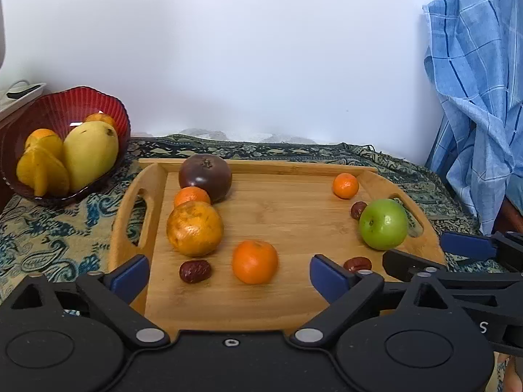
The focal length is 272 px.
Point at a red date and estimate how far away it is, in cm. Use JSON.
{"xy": [195, 271], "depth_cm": 22.9}
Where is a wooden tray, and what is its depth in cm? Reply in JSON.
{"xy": [305, 300], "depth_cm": 22.7}
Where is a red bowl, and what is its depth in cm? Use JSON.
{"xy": [102, 104], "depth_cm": 39.9}
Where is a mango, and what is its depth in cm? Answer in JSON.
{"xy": [90, 155], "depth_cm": 30.8}
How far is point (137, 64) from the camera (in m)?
0.49
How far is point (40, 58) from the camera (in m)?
0.44
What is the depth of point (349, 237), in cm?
29.7
